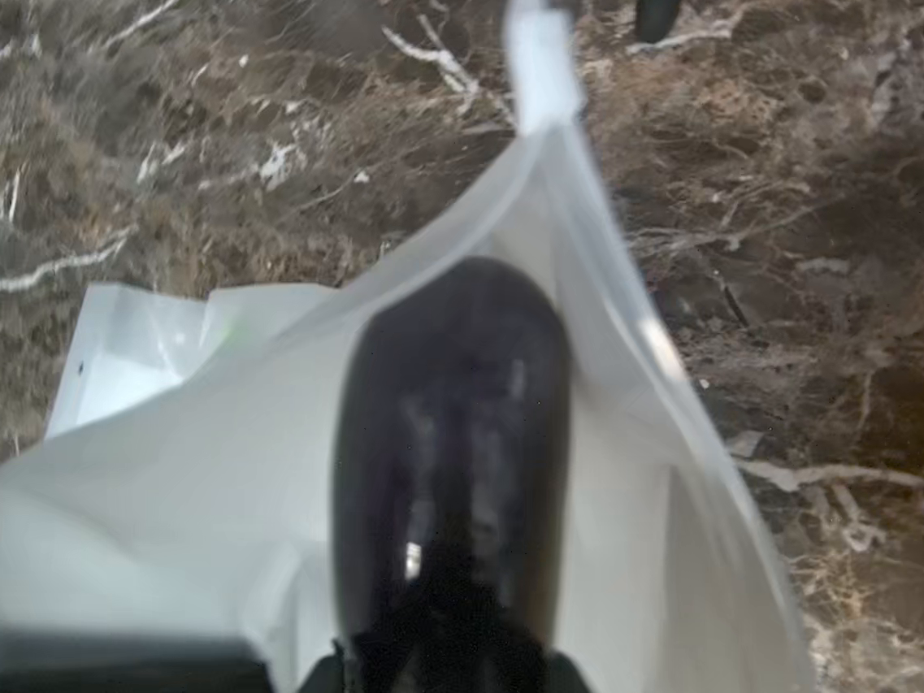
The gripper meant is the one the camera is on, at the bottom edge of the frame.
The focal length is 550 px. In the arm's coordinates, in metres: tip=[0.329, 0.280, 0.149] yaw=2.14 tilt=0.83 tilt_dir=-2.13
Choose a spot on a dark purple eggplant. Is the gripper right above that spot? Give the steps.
Dark purple eggplant: at (475, 578)
Spot straight below the gripper: (440, 678)
Error right in the picture ~ 0.014 m
Error up in the picture ~ 0.017 m
Picture right, in the arm's axes = (cos(yaw), sin(yaw)) = (cos(2.14), sin(2.14)) = (-0.539, 0.842)
Picture up, in the arm's axes = (-sin(yaw), cos(yaw)) = (-0.842, -0.539)
Move = error right * picture right + error up * picture up = 0.014 * (-0.539, 0.842) + 0.017 * (-0.842, -0.539) = (-0.022, 0.003) m
Goal = tip + move = (0.329, 0.280) + (-0.022, 0.003) = (0.307, 0.283) m
Distance to move = sqrt((-0.022)**2 + 0.003**2) = 0.022 m
Lined up (within 0.02 m)? 0.022 >= 0.02, so no
